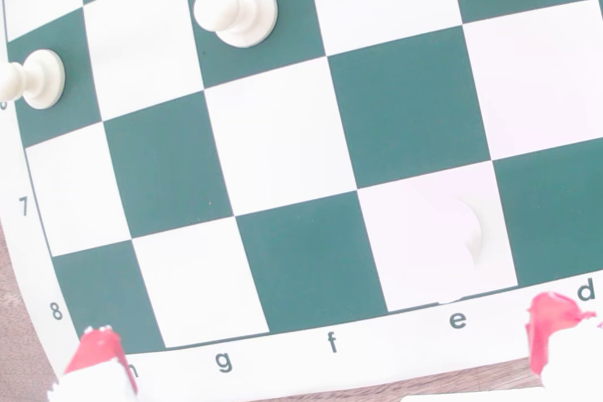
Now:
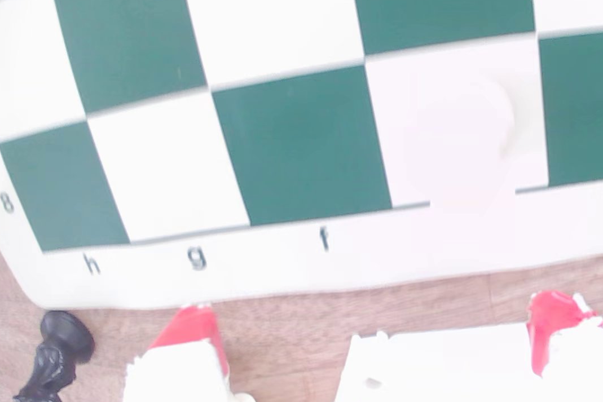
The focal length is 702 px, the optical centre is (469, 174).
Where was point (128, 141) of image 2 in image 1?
[167, 259]
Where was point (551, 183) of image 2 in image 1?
[520, 283]
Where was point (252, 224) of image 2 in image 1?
[271, 331]
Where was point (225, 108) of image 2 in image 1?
[247, 230]
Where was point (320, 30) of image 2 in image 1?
[319, 164]
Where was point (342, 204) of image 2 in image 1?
[345, 312]
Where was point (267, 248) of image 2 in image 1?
[284, 352]
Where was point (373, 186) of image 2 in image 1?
[370, 294]
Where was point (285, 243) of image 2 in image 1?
[301, 349]
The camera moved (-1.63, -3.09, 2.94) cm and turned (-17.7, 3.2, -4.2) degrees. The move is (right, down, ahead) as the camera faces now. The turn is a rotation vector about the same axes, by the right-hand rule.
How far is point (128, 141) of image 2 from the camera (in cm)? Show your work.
Same point in image 1: (167, 259)
Lens distortion: too large to triangulate
Depth by eye ≈ 15.1 cm
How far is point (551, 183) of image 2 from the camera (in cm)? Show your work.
Same point in image 1: (520, 283)
Lens distortion: small
With the camera's turn undone = (520, 283) rotated by (17.7, -3.2, 4.2) degrees = (480, 67)
Parallax in y = 67 - 183 = -116 px
Pixels from centre = 67 - 174 = -107 px
Depth = (focal length × move down - pixels from centre × move ahead) / parallax = (702 × (-3.09) - (-107) × 2.94) / (-116) = (-2169.18 - (-314.58)) / (-116) = -1854.6 / (-116) = 16.0 cm
